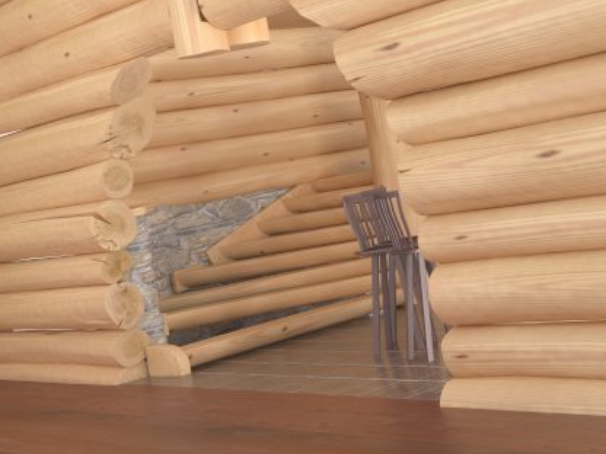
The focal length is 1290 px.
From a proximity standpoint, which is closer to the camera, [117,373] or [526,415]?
[526,415]

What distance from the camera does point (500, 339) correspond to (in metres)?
7.69

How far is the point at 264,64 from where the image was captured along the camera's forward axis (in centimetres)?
1429

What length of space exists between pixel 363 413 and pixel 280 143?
6.39m

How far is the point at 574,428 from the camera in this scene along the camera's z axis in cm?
682

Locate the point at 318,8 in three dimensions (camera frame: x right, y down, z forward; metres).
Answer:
(0.10, -1.46, 8.62)

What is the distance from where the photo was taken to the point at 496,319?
7.76 meters

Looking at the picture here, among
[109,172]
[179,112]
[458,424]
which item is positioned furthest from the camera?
[179,112]

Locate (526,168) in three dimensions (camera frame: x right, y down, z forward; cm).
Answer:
(125, -33, 719)

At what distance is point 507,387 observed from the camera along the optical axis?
765 centimetres

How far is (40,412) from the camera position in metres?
11.1

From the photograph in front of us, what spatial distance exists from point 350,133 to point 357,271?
6.79 feet

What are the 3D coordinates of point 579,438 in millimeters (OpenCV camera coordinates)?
(1409, 1087, 6588)

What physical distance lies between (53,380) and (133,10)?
4006 mm

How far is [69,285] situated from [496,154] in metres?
6.14

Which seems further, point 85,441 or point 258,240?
point 258,240

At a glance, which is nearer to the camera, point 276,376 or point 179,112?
point 276,376

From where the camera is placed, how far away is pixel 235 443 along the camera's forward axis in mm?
8242

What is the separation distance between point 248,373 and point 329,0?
3.74 m

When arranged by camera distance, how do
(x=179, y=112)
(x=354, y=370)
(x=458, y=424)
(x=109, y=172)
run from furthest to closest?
(x=179, y=112) → (x=109, y=172) → (x=354, y=370) → (x=458, y=424)

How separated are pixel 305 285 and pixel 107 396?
9.15ft

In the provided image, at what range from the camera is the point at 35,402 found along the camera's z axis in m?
11.7

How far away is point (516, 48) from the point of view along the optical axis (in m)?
7.12
